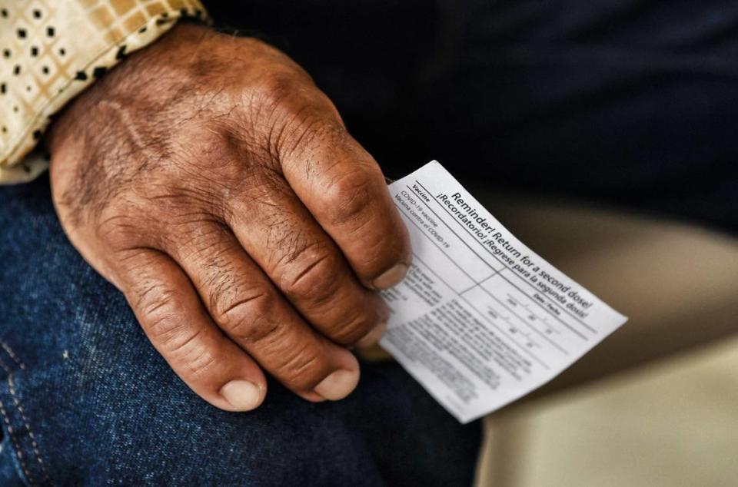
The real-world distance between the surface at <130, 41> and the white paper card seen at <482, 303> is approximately 7.5 inches.
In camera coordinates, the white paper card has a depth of 16.0 inches.
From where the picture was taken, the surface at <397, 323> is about 17.3 inches away.
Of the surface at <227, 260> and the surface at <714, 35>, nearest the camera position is the surface at <227, 260>.
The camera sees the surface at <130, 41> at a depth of 17.3 inches.
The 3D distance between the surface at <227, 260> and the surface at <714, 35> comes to 11.9 inches.
